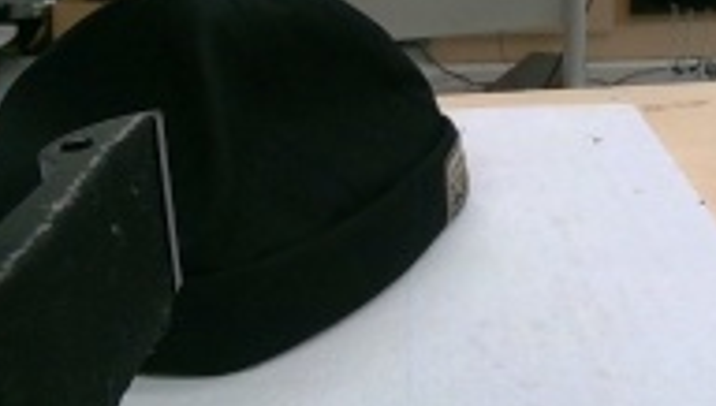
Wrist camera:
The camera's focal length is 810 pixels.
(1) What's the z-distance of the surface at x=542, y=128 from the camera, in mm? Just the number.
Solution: 418
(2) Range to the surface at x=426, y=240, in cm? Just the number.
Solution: 31
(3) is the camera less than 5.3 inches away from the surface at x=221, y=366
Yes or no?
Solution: no
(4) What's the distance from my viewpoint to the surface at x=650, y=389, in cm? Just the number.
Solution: 23
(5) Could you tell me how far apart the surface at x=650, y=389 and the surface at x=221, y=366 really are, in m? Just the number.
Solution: 0.13
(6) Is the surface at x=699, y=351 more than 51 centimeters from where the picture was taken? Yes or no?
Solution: no
